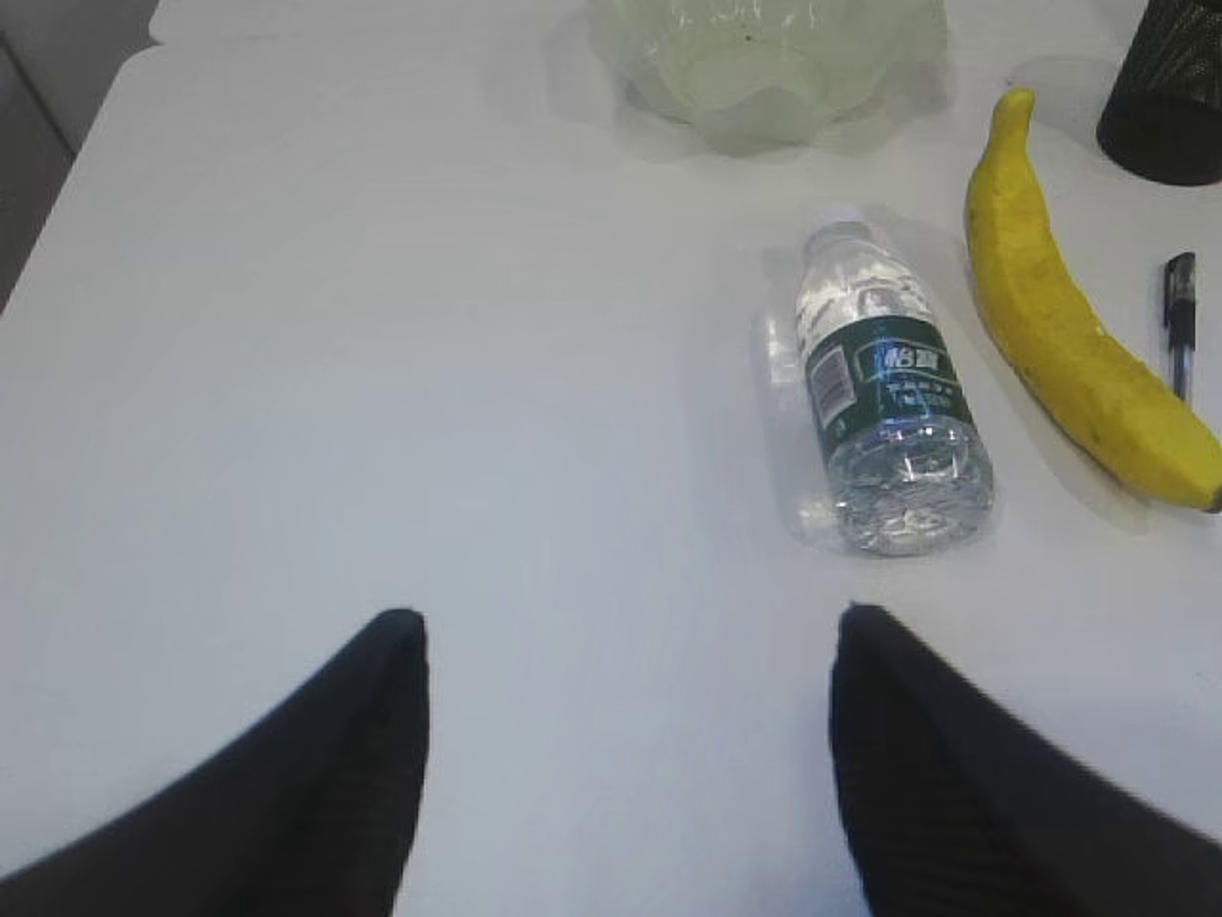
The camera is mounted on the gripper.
1. If the image were mirrored left to right before planning, on which side, left or right, would the banana @ (1096, 390) appear?
Options: right | left
left
2. After the wrist spins the camera half a turn around its viewing axis, where would the bottle @ (909, 472) be relative to the banana @ (1096, 390): left or right?
Options: left | right
right
